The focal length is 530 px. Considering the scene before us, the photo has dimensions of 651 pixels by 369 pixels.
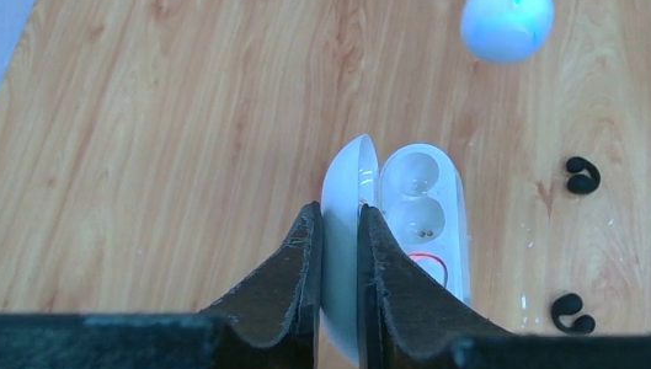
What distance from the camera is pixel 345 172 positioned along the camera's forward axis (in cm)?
14.9

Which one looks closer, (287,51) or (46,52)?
(287,51)

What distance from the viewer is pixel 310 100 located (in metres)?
0.429

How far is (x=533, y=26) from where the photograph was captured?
8.8 cm

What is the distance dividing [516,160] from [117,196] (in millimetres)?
318

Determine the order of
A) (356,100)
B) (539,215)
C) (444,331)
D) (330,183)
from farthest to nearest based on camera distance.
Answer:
(356,100) → (539,215) → (330,183) → (444,331)

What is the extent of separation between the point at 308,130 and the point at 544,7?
1.113 ft

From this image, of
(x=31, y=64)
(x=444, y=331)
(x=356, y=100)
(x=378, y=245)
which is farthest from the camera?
(x=31, y=64)

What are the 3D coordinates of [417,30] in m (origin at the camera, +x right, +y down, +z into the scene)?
(0.075, -0.125, 0.423)

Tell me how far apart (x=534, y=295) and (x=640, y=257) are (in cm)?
7.2

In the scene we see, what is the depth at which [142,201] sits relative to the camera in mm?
442

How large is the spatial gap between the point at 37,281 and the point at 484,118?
1.240 ft

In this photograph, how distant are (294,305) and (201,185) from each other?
36.1 cm

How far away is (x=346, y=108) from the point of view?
0.419 metres

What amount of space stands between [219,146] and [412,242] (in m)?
0.313

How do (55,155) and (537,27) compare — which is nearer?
(537,27)

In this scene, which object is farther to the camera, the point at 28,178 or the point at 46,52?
the point at 46,52

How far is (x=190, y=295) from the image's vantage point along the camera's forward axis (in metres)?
0.408

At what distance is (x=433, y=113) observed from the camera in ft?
1.310

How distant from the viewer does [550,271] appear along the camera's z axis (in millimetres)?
348

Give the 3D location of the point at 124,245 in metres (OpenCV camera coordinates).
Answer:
(-0.159, 0.048, 0.434)

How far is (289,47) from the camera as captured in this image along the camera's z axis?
449 millimetres

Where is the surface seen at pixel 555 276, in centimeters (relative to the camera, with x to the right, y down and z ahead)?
(15.2, 6.0, 34.6)
